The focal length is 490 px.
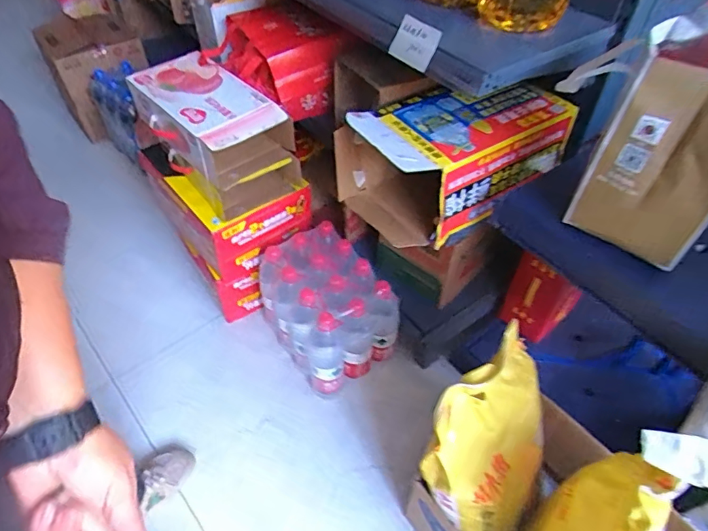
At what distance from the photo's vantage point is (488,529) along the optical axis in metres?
0.880

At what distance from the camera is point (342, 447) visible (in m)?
1.233

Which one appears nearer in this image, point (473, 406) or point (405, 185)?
point (473, 406)

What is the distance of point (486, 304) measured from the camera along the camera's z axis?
133.8cm

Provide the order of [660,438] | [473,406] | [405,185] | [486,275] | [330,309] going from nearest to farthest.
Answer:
[660,438] → [473,406] → [405,185] → [330,309] → [486,275]

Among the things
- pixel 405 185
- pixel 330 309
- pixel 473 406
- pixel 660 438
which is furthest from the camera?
pixel 330 309

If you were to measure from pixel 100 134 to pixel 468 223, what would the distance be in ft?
5.692

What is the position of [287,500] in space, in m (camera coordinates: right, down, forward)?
(-0.158, 0.555, 1.145)

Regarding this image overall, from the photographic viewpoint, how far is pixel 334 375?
3.992 feet

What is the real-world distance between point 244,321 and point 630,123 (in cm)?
114.7

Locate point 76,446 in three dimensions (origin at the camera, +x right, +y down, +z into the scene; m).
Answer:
(-0.190, 0.124, 0.332)

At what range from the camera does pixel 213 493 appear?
1145mm

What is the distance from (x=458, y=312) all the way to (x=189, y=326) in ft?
2.690

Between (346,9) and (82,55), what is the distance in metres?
1.506

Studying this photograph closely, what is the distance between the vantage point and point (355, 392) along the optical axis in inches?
51.40

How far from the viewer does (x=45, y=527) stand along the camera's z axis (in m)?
0.329

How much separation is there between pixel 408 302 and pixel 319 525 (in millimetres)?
591

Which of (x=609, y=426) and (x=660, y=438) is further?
(x=609, y=426)

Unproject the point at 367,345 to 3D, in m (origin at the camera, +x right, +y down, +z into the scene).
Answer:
(0.035, 0.203, 1.225)

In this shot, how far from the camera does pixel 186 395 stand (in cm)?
133.3

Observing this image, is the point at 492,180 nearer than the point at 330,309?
Yes

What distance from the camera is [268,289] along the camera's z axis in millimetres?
1326

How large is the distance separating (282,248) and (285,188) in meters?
0.162
